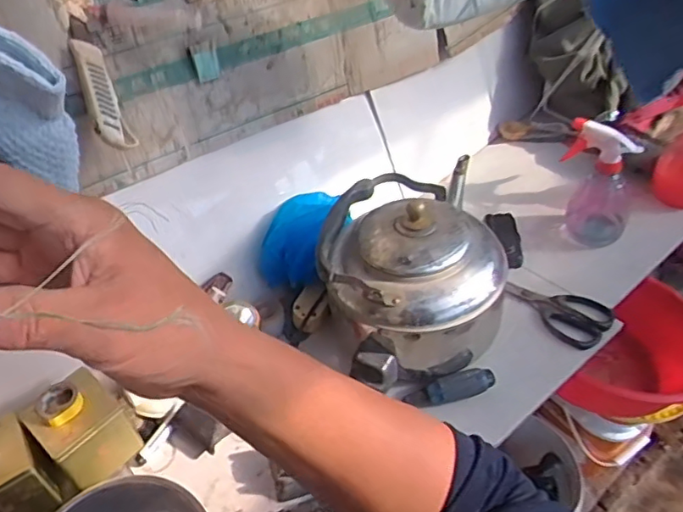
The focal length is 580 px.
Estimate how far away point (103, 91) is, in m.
0.658
